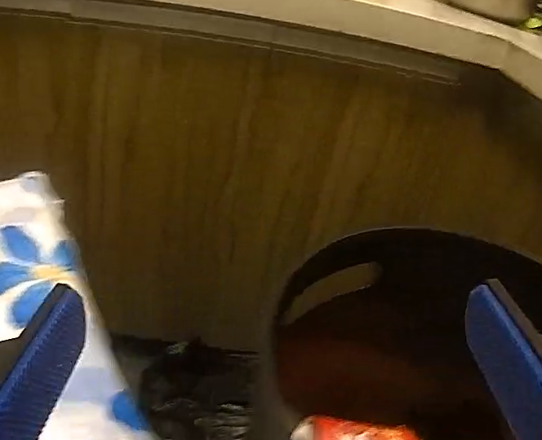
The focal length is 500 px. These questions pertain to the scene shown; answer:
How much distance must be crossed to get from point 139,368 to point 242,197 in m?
0.439

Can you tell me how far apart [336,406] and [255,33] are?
19.71 inches

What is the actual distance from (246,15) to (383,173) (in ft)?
1.064

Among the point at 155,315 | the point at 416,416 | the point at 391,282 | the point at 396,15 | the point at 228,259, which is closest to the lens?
the point at 391,282

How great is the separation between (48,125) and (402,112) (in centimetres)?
54.2

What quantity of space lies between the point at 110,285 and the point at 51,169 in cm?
24.7

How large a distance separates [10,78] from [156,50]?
0.786 feet

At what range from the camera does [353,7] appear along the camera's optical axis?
629 millimetres

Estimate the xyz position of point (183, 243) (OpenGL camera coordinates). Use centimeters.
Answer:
(-14.7, -4.0, -84.1)

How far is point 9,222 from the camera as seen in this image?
1.161 feet

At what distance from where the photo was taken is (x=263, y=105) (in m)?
0.715

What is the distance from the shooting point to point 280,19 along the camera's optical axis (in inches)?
25.08

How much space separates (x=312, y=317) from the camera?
0.296m

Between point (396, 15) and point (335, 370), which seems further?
point (396, 15)

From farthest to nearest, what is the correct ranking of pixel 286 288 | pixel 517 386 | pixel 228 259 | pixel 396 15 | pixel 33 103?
pixel 228 259
pixel 33 103
pixel 396 15
pixel 286 288
pixel 517 386

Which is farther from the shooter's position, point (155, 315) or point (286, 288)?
point (155, 315)

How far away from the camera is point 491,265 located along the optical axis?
305 millimetres

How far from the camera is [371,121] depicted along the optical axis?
73.5cm

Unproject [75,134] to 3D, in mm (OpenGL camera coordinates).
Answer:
(-301, 125, -728)

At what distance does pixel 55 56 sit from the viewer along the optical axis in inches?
26.01

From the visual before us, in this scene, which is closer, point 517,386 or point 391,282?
point 517,386

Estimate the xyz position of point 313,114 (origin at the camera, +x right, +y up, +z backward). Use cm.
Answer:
(6.3, 15.4, -72.4)

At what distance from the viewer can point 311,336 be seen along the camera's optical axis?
0.305 m
